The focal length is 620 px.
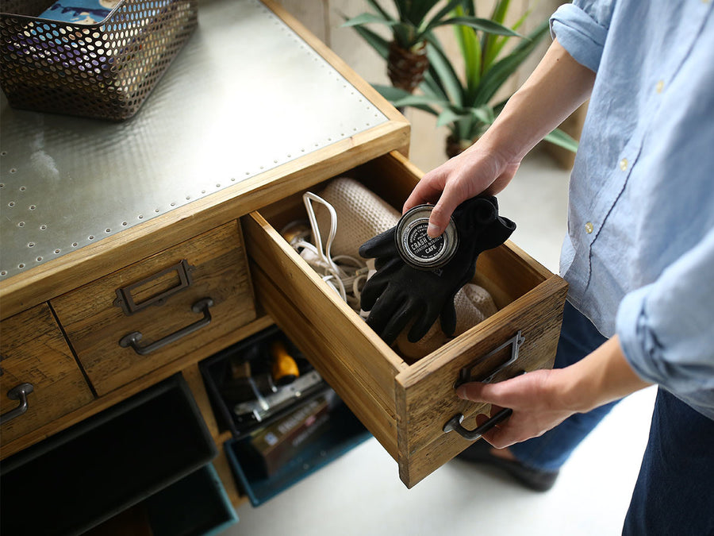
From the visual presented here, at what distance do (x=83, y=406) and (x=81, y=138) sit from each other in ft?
1.33

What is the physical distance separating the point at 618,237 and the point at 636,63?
18 centimetres

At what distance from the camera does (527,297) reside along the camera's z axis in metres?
0.72

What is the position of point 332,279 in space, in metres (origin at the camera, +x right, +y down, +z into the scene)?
(-0.03, 0.02, 0.89)

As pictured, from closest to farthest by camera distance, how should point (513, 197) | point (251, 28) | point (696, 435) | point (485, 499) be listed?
1. point (696, 435)
2. point (251, 28)
3. point (485, 499)
4. point (513, 197)

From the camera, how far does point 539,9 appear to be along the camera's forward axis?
1827 millimetres

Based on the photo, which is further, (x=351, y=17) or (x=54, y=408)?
(x=351, y=17)

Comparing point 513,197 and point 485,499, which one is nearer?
point 485,499

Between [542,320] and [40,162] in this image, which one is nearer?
[542,320]

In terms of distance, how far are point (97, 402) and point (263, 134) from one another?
0.48m

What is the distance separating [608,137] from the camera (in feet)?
2.26

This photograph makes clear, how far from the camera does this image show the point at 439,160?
2.03m

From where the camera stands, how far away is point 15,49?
0.89 m

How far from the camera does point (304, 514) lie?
1.37 metres

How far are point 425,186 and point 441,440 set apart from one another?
1.06ft

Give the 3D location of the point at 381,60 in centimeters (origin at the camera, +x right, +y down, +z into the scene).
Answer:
(7, -56, 167)

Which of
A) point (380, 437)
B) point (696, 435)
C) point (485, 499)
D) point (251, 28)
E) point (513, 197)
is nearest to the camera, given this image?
point (696, 435)

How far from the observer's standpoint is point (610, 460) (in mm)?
1454

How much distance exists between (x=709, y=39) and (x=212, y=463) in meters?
1.11

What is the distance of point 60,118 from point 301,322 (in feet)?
1.65

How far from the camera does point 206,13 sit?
1.19 m

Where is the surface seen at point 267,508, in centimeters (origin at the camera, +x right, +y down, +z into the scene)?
(-20, 53, 138)

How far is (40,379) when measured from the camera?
0.84m
